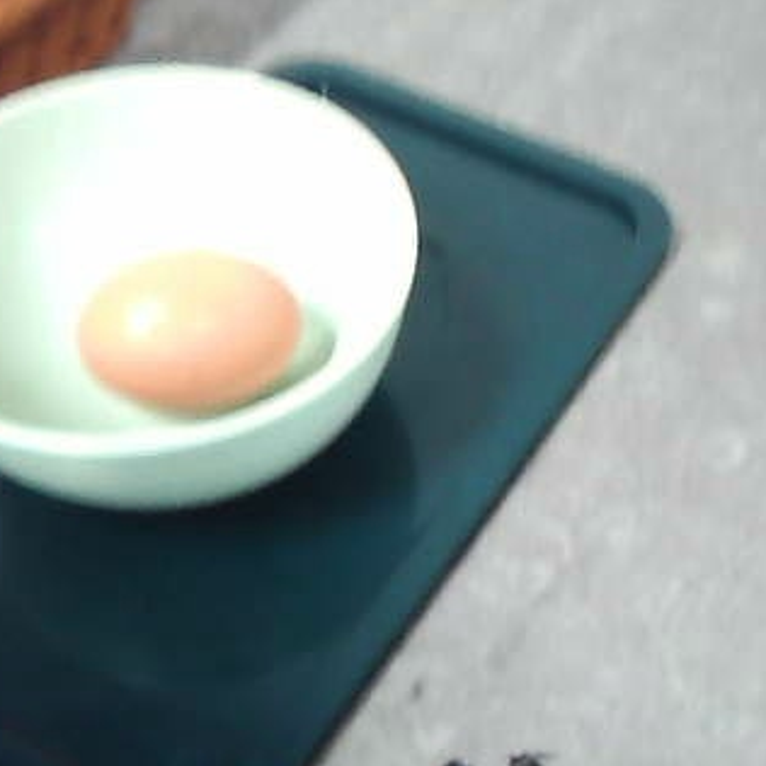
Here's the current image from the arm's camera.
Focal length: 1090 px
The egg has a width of 5.5 cm.
